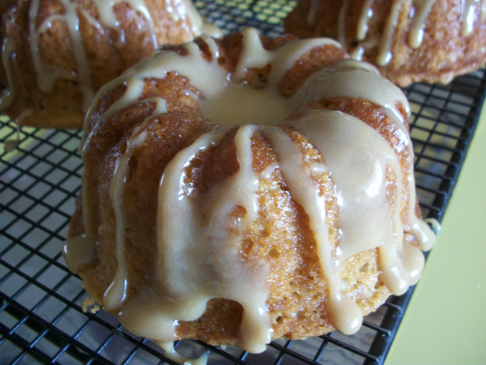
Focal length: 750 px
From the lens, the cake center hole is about 0.248 m away.
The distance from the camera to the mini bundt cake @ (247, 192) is 0.206 m.
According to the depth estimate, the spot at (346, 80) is 0.238 m from the camera.
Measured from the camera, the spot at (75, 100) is 0.307 m away.
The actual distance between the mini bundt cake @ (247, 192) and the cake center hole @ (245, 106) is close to 0.051 m.
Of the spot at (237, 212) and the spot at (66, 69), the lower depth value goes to the spot at (237, 212).
